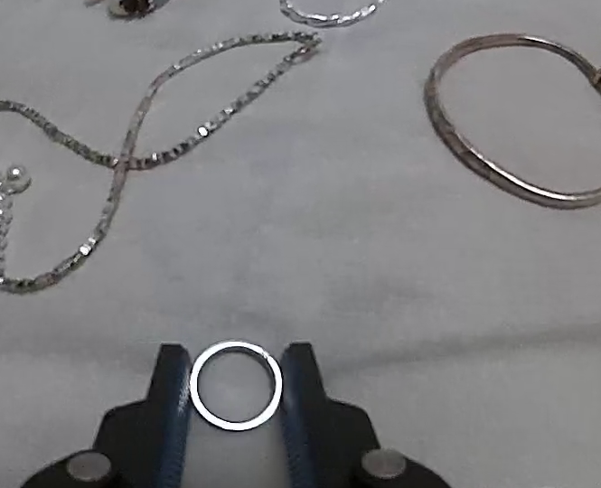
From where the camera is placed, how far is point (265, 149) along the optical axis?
6.02 inches

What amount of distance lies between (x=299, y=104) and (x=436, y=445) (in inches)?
4.08

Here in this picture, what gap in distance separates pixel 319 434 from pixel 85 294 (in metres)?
0.073

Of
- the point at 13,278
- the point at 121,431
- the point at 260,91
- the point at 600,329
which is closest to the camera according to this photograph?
the point at 121,431

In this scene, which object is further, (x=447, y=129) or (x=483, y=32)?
(x=483, y=32)

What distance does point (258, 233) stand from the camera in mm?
137

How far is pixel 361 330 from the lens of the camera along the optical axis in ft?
0.398

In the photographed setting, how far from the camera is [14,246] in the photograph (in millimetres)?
142

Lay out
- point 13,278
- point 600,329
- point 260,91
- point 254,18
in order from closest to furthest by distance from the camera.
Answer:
point 600,329, point 13,278, point 260,91, point 254,18

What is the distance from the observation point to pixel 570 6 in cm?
18.3

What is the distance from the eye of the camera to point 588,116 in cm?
15.1

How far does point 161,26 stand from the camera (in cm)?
19.3

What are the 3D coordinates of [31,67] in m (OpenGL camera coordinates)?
(-0.104, 0.069, -0.190)

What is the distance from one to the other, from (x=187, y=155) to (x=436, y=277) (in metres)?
0.077

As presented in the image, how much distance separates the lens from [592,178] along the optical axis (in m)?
0.138

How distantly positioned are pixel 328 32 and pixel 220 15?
0.043 meters

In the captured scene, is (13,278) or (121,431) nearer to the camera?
(121,431)

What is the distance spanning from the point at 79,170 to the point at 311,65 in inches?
3.14

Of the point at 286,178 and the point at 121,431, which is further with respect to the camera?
the point at 286,178

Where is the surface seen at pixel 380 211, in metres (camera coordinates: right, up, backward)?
(0.020, 0.008, -0.138)

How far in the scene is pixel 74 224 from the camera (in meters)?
0.144

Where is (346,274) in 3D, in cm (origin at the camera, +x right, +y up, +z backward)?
(1.1, -0.7, -12.9)

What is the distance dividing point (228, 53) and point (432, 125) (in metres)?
0.074
